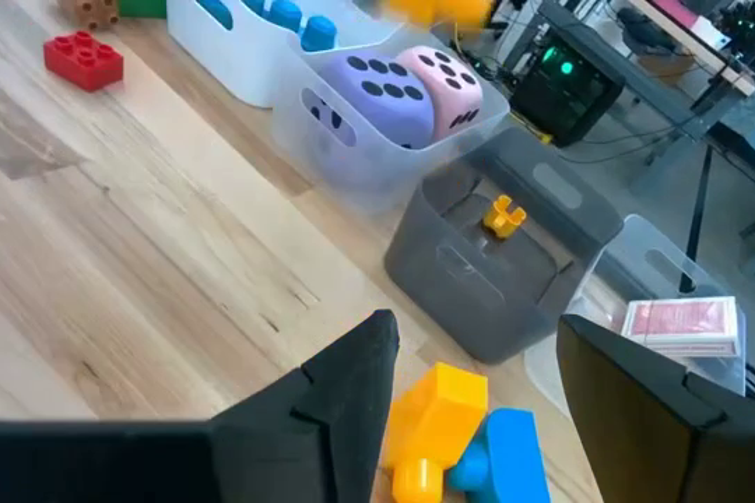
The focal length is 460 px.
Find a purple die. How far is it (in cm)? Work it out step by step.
Position in the image: (374, 83)
Edge pixels: (341, 53), (431, 134)
Apparent span = sqrt((431 - 341)^2 + (134 - 53)^2) = 121 px
Real span: about 9.1 cm
Distance from the camera = focal length * real span / apparent span = 460 * 9.1 / 121 = 34.6 cm
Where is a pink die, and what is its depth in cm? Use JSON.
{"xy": [449, 78], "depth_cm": 41.3}
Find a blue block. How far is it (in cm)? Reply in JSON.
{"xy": [498, 474], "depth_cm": 25.3}
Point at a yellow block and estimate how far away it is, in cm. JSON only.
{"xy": [436, 417], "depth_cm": 23.3}
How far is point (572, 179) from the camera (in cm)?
43.4
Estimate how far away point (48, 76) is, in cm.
31.0
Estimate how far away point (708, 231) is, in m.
3.221
